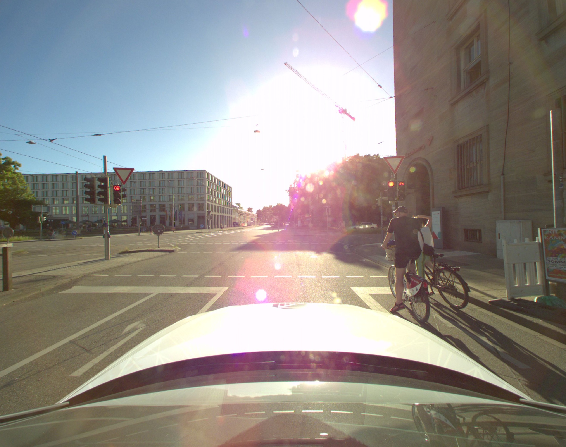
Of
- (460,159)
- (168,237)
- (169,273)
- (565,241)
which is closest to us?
(565,241)

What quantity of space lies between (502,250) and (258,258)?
797 cm

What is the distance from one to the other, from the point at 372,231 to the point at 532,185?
18490 mm

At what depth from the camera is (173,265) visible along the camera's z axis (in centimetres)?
800

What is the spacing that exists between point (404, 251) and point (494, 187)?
7064mm

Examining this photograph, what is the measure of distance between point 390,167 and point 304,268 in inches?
213

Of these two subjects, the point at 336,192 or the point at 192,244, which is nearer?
the point at 192,244

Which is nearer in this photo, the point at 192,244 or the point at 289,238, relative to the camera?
the point at 192,244

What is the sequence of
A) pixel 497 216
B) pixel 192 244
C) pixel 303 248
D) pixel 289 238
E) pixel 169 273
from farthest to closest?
1. pixel 289 238
2. pixel 192 244
3. pixel 303 248
4. pixel 497 216
5. pixel 169 273

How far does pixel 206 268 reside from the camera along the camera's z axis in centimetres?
737

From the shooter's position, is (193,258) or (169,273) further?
(193,258)

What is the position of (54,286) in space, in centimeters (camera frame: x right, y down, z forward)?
(-583, 160, 530)

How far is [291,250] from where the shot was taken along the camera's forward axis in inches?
487

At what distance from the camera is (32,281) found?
5713 mm

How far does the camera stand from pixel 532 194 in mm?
6458

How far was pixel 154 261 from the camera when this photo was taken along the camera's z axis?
8881 mm

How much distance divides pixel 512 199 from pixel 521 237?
4888mm

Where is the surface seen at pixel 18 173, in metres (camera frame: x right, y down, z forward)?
(-53.63, -9.59, 42.35)

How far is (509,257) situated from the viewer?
12.0 feet

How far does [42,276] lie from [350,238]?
18.6 metres

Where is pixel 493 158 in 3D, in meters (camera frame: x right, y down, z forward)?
(7.47, -2.27, 7.66)

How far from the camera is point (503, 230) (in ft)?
23.2

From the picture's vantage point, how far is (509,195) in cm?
715
